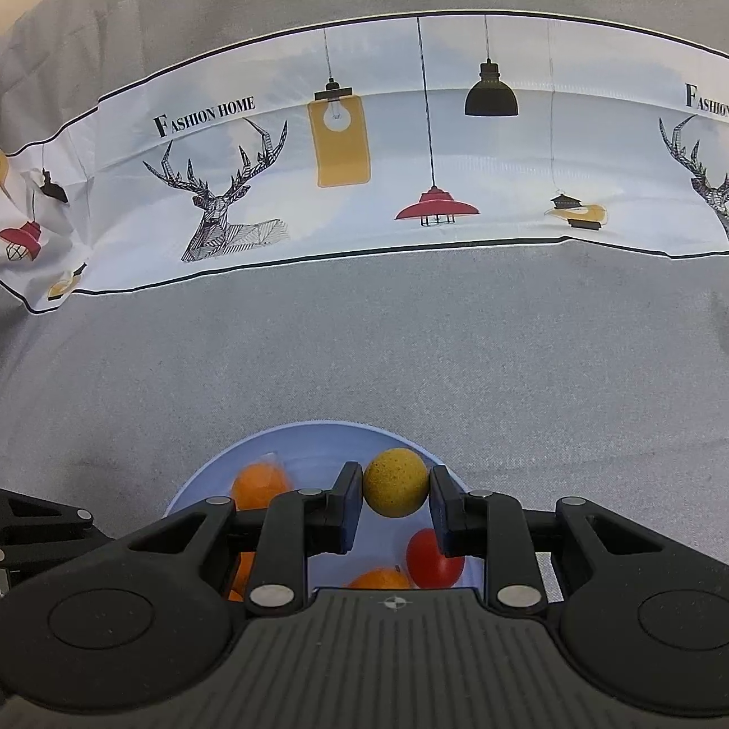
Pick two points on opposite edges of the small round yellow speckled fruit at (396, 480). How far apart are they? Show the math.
Physical size ≈ 2.4 cm
Opposite edges: (396, 448), (396, 517)
Size in the image = 517 - 448 = 69 px
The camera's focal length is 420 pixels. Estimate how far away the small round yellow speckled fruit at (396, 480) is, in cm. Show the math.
Distance from the camera = focal length · physical size / size in the image = 420 · 2.4 / 69 = 14.6 cm
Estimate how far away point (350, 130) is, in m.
0.41
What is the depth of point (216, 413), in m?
0.29
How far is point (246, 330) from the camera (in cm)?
33.3
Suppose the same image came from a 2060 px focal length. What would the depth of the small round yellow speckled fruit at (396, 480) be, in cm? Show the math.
Distance from the camera = focal length · physical size / size in the image = 2060 · 2.4 / 69 = 71.7 cm
